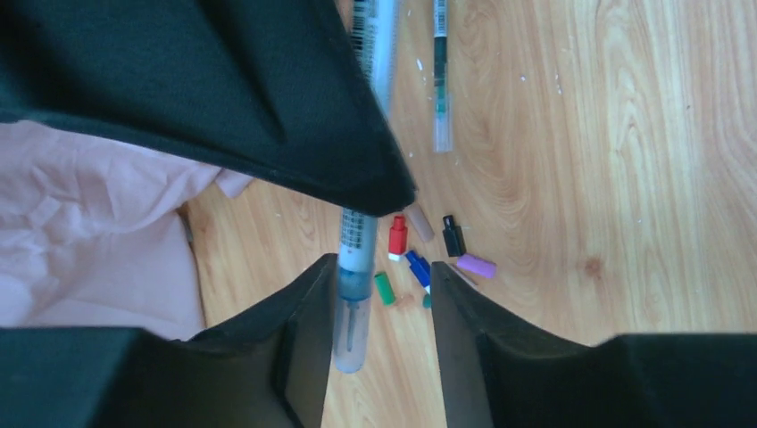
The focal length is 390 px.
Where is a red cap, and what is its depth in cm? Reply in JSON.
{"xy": [398, 232], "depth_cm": 33.6}
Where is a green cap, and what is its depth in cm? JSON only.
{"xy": [382, 280], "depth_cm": 36.4}
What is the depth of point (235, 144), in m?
0.088
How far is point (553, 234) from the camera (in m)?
0.283
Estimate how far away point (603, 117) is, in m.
0.247
